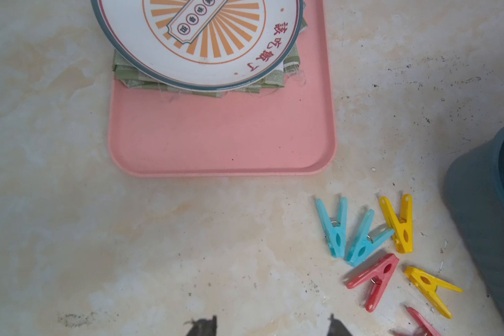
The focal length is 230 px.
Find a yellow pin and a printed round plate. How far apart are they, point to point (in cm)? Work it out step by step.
Yellow pin: pixel (427, 283), depth ~ 22.5 cm
Printed round plate: pixel (206, 30), depth ~ 23.7 cm
Difference in the image plane ~ 31.8 cm
Depth difference = 23.7 - 22.5 = 1.2 cm
Straight-line distance = sqrt(difference in the image plane**2 + depth difference**2) = sqrt(31.8**2 + 1.2**2) = 31.8 cm
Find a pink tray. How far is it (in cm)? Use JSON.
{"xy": [266, 133], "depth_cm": 24.2}
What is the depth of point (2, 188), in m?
0.210
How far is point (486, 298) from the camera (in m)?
0.235
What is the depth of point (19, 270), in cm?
19.9
